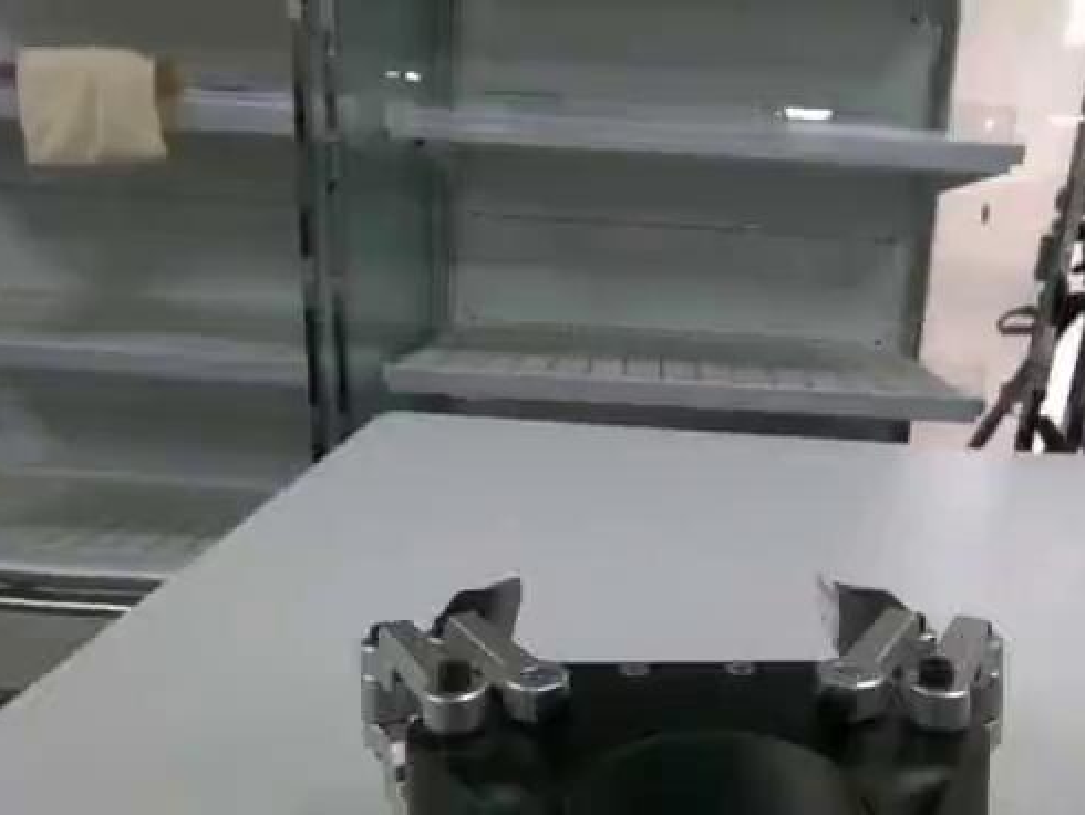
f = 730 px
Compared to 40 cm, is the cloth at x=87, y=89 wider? No.
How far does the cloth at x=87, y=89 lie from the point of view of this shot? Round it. Roughly 0.99 m from the viewpoint.
